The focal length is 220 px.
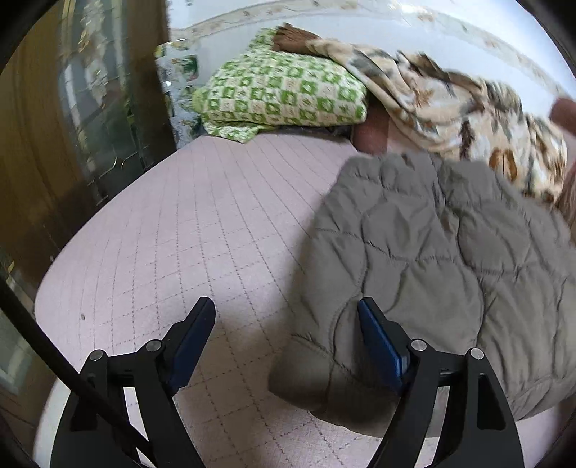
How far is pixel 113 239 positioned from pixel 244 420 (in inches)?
13.68

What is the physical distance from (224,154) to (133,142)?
1.933 feet

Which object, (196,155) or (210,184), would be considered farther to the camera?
(196,155)

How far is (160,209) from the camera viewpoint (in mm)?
359

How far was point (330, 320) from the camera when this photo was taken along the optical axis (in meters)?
0.121

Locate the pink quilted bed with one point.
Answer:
(187, 229)

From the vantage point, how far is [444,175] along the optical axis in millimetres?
209

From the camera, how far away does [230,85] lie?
1.685 ft

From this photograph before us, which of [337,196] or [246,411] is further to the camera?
[337,196]

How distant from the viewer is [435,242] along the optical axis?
0.499 feet

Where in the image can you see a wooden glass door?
(82, 108)

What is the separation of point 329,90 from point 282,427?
594 mm

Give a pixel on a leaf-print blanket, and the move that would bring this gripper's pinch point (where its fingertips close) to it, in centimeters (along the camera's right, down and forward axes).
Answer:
(450,108), offset (45.3, -40.1, 27.5)

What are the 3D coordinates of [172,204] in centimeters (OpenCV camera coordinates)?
(-20.9, -6.5, 36.6)

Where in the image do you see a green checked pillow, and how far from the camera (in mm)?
[284,93], 474 mm

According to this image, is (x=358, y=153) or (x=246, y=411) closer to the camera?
(x=246, y=411)

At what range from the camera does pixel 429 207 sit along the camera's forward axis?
181mm

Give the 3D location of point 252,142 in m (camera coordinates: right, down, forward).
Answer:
(-0.095, -0.272, 0.568)

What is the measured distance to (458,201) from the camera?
17.9 cm

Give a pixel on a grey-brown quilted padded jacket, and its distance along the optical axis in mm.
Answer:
[432, 259], 141 mm

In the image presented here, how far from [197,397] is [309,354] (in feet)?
0.380

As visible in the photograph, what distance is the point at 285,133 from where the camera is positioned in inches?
23.72
